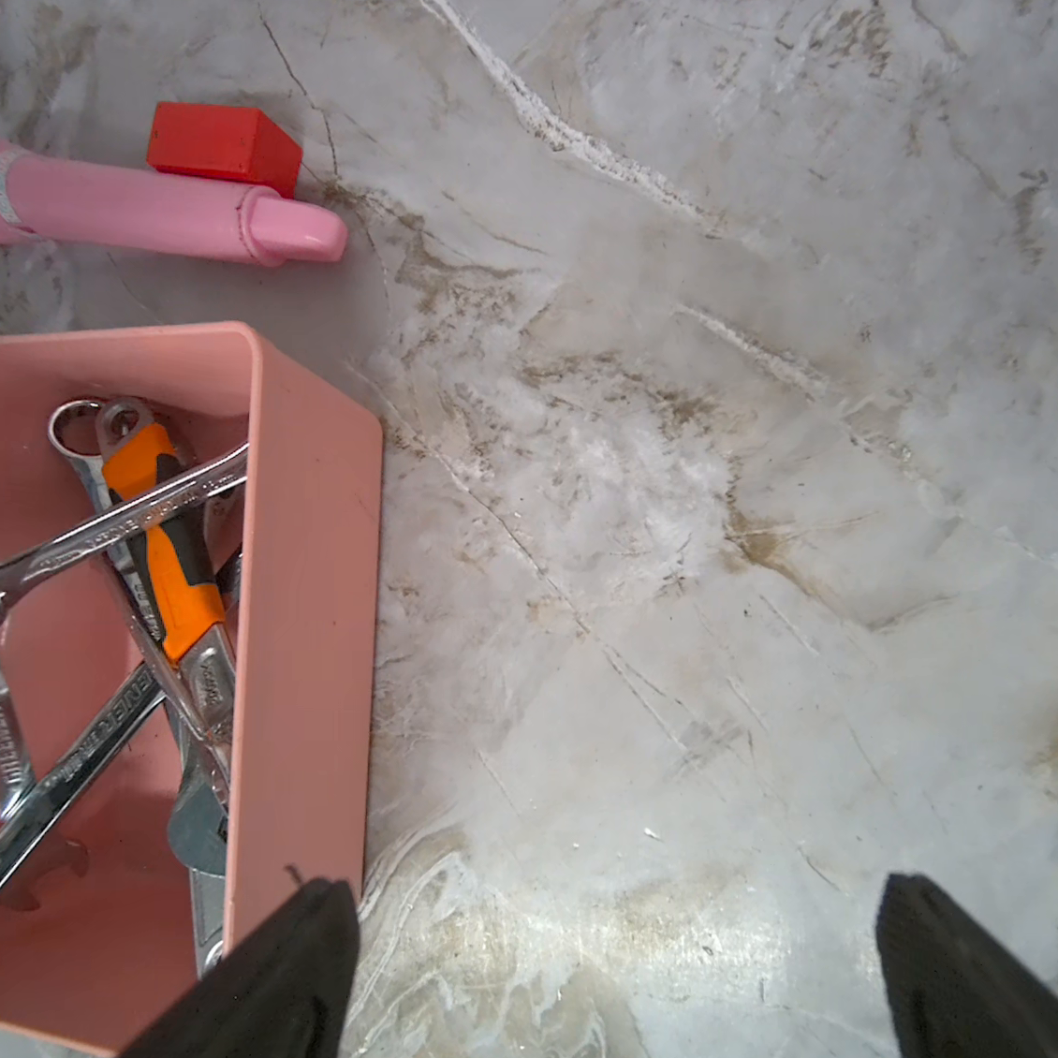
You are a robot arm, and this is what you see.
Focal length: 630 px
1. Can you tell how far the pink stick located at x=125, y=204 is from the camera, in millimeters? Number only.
288
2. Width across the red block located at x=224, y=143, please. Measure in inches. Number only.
1.2
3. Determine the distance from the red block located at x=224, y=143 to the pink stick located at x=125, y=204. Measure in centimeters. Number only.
5.4
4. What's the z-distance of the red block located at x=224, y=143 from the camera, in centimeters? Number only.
28.2
